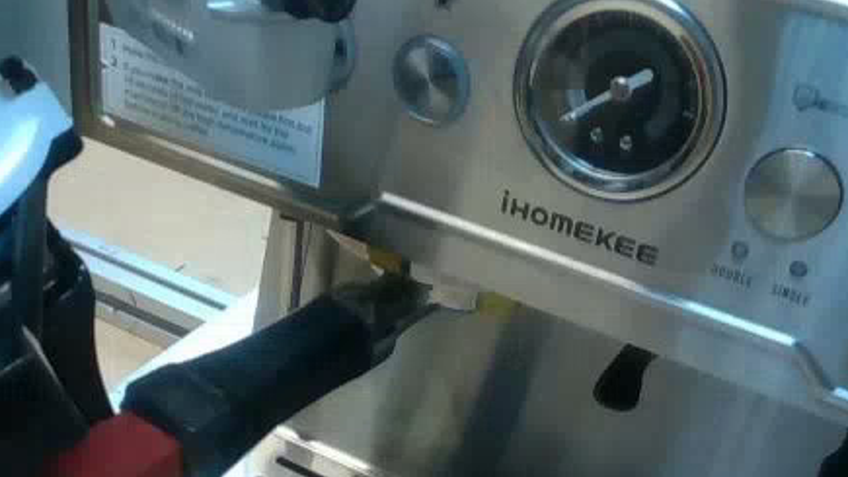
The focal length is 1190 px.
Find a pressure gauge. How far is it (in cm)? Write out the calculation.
Position in the image: (618, 86)
Endpoints: (517, 92), (724, 92)
Apparent size = 724 − 517 = 207 px
Physical size ≈ 4.6 cm
Distance from the camera = focal length × physical size / apparent size = 1190 × 4.6 / 207 = 26.4 cm
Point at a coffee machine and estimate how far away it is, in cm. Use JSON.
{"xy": [689, 131], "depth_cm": 25.7}
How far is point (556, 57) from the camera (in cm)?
26.2
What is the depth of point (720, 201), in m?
0.260
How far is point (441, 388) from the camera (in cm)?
46.2
